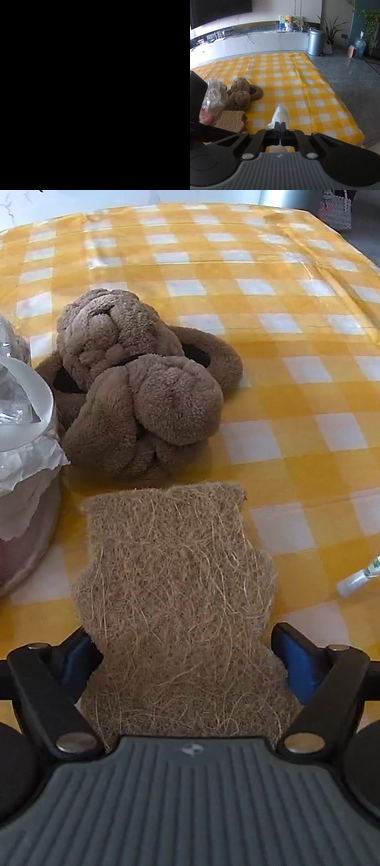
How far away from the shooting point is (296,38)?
1.53 meters

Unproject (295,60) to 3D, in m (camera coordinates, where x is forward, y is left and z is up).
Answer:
(0.511, -0.049, 0.166)

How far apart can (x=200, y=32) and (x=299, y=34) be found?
1.77 m

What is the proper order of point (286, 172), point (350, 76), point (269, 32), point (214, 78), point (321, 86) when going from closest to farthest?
point (286, 172) → point (214, 78) → point (321, 86) → point (350, 76) → point (269, 32)

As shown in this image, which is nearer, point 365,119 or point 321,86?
point 321,86

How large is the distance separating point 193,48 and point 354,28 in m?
3.14

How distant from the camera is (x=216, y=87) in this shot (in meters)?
0.27

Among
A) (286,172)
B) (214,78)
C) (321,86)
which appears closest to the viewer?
(286,172)

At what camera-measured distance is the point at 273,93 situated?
0.34 m

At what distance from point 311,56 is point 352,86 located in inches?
29.86

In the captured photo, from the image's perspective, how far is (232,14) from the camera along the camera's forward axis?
1.21 metres

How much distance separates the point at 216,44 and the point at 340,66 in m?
1.89

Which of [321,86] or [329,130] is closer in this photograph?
[329,130]

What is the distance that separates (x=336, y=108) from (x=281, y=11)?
1.76 meters

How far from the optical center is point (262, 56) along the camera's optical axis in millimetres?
540

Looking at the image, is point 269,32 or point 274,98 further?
point 269,32

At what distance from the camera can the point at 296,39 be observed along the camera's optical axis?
5.039 ft

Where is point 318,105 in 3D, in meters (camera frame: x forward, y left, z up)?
(0.305, -0.098, -0.031)

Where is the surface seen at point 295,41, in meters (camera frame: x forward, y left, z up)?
(1.563, -0.171, 0.834)

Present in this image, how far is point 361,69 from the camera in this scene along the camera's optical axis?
134.3 cm

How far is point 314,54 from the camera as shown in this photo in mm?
1521

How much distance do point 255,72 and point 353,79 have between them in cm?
118.9

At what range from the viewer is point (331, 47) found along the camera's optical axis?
1.54 meters
